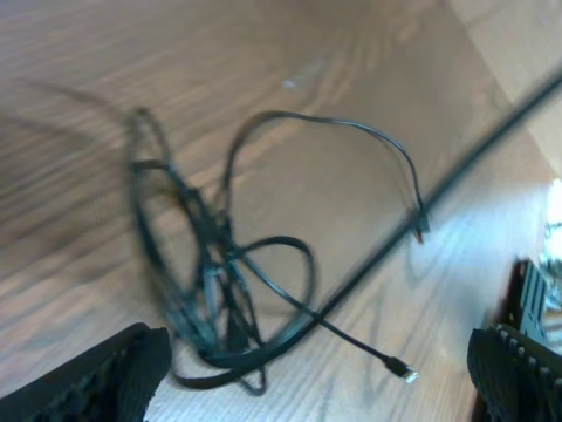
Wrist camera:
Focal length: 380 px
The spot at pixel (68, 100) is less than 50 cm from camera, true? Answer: Yes.
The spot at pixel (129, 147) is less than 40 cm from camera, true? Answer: Yes.
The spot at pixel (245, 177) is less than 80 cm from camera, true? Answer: Yes.
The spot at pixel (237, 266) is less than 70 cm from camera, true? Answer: Yes.
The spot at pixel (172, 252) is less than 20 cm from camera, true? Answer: No.
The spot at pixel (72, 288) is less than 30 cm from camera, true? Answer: Yes.
